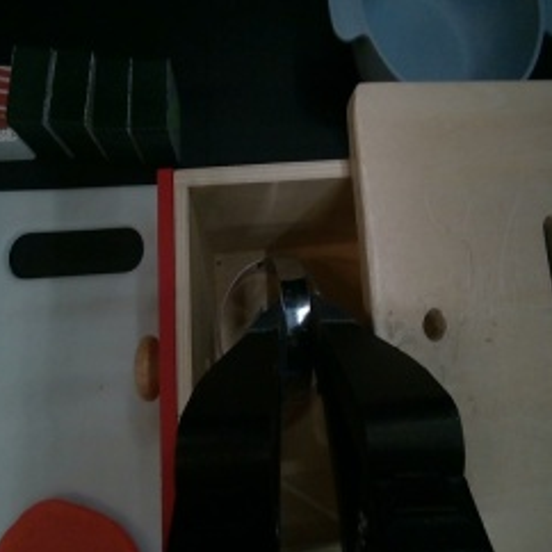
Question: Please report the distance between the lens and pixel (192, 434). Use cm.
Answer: 7 centimetres.

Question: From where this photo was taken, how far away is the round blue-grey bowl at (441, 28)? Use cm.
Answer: 27 centimetres.

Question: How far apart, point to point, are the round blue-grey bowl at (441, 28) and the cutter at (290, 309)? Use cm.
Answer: 24 centimetres.

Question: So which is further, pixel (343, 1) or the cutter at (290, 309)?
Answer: Pixel (343, 1).

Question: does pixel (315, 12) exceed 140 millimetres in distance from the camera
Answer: Yes.

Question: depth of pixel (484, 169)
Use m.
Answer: 0.13 metres.

